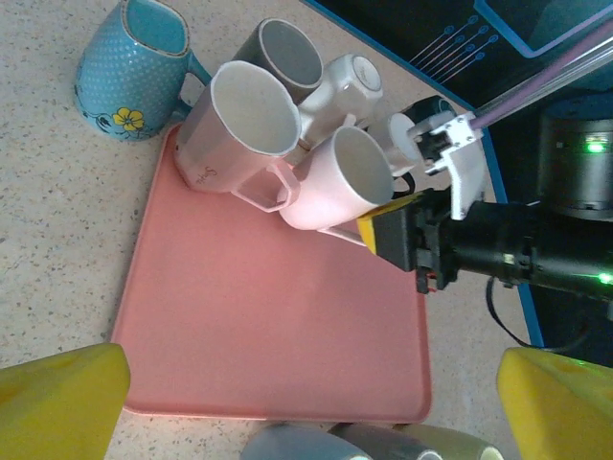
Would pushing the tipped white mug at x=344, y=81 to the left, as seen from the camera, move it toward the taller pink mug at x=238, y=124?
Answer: Yes
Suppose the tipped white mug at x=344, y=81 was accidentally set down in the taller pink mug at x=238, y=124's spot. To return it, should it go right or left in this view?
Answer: Right
